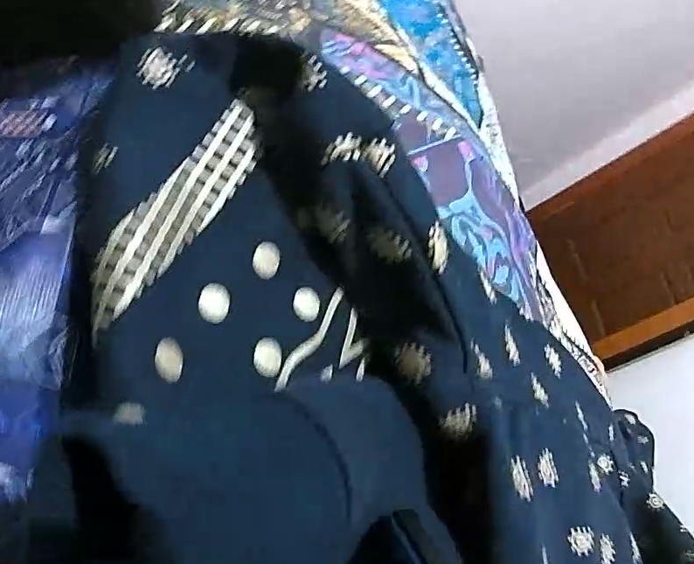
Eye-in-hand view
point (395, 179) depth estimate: 136 mm
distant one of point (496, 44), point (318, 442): point (496, 44)
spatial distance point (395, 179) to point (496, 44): 1746 mm
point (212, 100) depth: 133 mm
